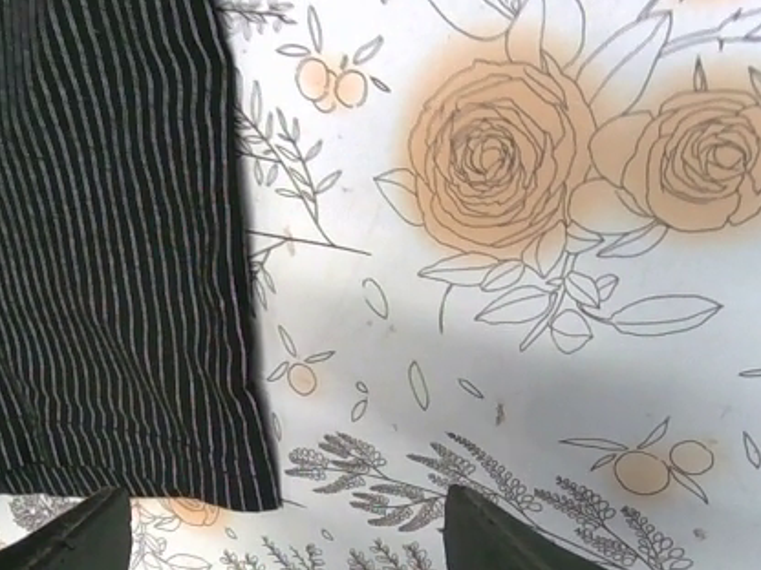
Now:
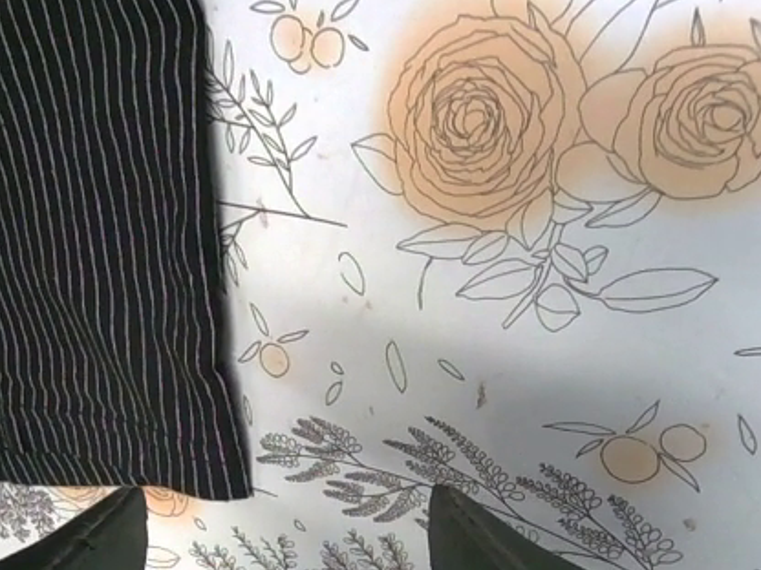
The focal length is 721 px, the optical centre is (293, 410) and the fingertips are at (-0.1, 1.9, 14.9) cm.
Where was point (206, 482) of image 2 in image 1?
[237, 494]
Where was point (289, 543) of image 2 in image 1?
[317, 551]
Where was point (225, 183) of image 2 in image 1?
[254, 214]
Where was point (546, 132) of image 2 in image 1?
[558, 169]
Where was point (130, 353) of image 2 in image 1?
[164, 372]
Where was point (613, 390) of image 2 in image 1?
[625, 407]
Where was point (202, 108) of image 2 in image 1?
[231, 144]
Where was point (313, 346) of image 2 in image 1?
[339, 366]
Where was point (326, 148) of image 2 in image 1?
[350, 182]
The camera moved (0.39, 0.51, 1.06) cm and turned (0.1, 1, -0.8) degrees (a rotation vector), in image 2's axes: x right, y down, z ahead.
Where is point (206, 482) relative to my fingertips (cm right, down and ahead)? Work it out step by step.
In image 1: (237, 494)
Lens distortion: small
Without the rotation = (237, 494) rotated by (-0.1, -1, 0.8) degrees = (223, 495)
Disparity in x = 223 - 206 = 17 px
Pixels from centre = 223 - 293 = -70 px
Depth = (focal length * move right - pixels from centre * move ahead) / disparity = (721 * 0.39 - (-70) * 1.06) / 17 = (281.19 - (-74.2)) / 17 = 355.39 / 17 = 20.9 cm
Right of the camera = (x - centre x) * depth / focal length = (206 - 293) * 20.9 / 721 = -2.5 cm
Down from the camera = (y - centre y) * depth / focal length = (482 - 410) * 20.9 / 721 = 2.1 cm
From the fingertips = (right, down, depth) - fingertips = (-2.5, 2.1, 20.9) - (-0.1, 1.9, 14.9) = (-2.4, 0.2, 6.0) cm
Between the fingers? no
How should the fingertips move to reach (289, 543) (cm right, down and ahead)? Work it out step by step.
In image 1: (317, 551)
Lens distortion: small
Without the rotation = (317, 551) rotated by (-0.1, -1, 0.8) degrees = (302, 552)
Disparity in x = 302 - 289 = 13 px
Pixels from centre = 302 - 293 = 9 px
Depth = (focal length * move right - pixels from centre * move ahead) / disparity = (721 * 0.39 - 9 * 1.06) / 13 = (281.19 - 9.54) / 13 = 271.65 / 13 = 20.9 cm
Right of the camera = (x - centre x) * depth / focal length = (289 - 293) * 20.9 / 721 = -0.1 cm
Down from the camera = (y - centre y) * depth / focal length = (543 - 410) * 20.9 / 721 = 3.9 cm
From the fingertips = (right, down, depth) - fingertips = (-0.1, 3.9, 20.9) - (-0.1, 1.9, 14.9) = (0.0, 2.0, 6.0) cm
Between the fingers? no
